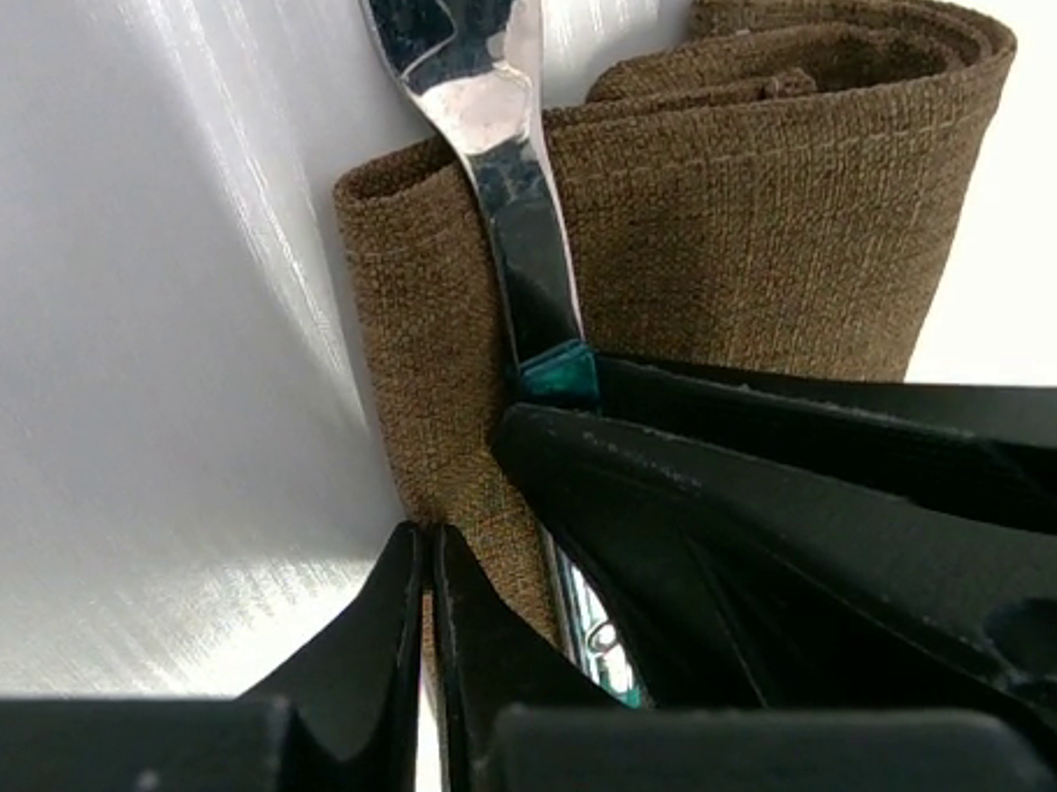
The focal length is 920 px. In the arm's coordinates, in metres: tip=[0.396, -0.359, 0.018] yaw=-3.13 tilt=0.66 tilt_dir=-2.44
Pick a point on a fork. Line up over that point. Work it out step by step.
Fork: at (477, 82)
Spot straight below the gripper: (412, 536)
Error right in the image ≈ 0.002 m
Error up in the image ≈ 0.072 m
Image right, in the arm's axes = (cos(yaw), sin(yaw)) = (cos(-3.13), sin(-3.13)) = (-1.000, -0.012)
Image up, in the arm's axes = (-sin(yaw), cos(yaw)) = (0.012, -1.000)
Move = error right × image right + error up × image up = 0.002 × (-1.000, -0.012) + 0.072 × (0.012, -1.000) = (-0.001, -0.072) m
New position = tip + move = (0.396, -0.359) + (-0.001, -0.072) = (0.395, -0.431) m
Length of the move = √((-0.001)² + (-0.072)²) = 0.072 m
Already lined up (within 0.02 m)? 0.072 ≥ 0.02, so no
